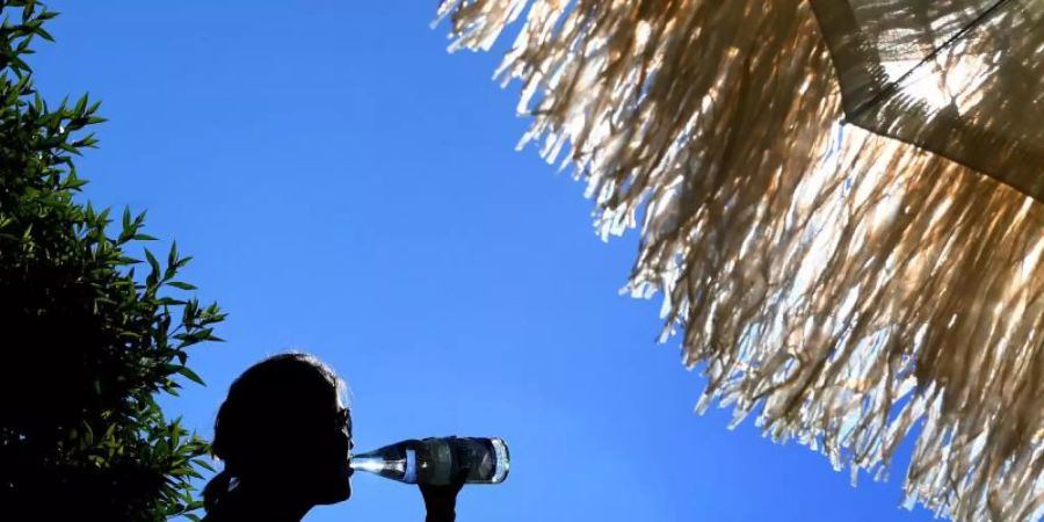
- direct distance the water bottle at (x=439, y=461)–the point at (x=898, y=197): 3.3 feet
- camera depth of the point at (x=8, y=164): 9.3 feet
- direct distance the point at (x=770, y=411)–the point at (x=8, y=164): 5.9 feet
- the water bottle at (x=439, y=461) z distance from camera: 7.6 feet
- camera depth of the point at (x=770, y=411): 5.2 feet
